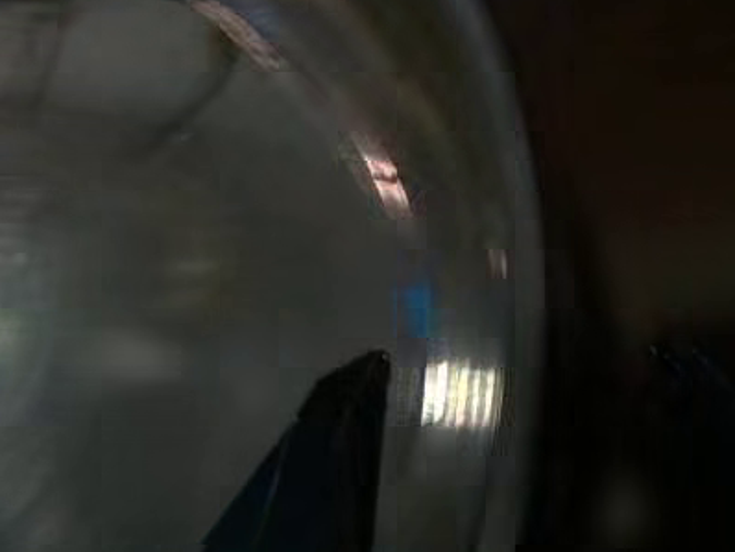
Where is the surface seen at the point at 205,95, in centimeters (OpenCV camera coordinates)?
(-2.9, -3.3, 13.8)

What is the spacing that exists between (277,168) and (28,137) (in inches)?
2.29

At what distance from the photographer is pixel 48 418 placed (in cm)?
13.8

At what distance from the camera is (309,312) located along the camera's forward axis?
12.1 centimetres

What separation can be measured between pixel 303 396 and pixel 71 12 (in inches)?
3.67

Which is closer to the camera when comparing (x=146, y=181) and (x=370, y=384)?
(x=370, y=384)

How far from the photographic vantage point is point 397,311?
11.3 centimetres

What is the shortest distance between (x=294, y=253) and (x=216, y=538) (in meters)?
0.057

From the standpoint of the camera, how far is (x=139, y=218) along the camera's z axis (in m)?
0.139

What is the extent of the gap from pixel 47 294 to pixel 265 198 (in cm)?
4.7

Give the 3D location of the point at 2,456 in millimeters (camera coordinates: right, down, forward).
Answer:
(-64, 32, 140)

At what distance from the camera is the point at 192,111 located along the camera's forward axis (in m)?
0.139

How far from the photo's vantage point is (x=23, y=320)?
0.145 metres

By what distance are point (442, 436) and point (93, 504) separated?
6.4cm

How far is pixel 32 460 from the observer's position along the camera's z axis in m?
0.137

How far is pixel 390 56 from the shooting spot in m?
0.118

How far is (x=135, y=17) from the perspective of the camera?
147 millimetres

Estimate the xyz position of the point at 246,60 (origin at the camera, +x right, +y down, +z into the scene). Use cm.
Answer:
(-2.1, -3.8, 13.4)
